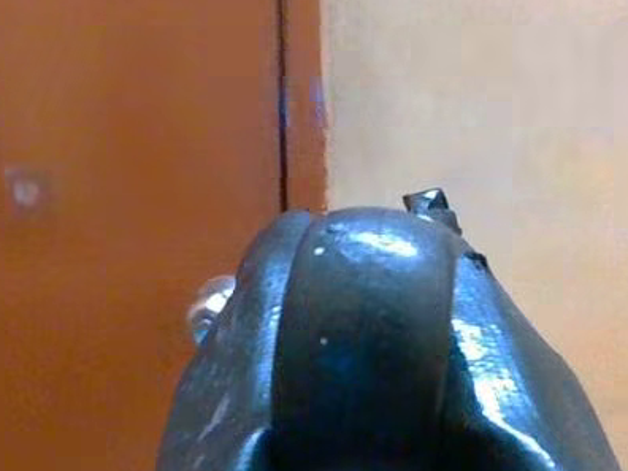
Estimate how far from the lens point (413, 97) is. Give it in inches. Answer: 22.5 in
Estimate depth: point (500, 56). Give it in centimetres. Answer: 55.7 cm
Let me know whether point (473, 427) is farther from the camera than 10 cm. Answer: no
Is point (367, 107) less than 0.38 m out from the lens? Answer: no
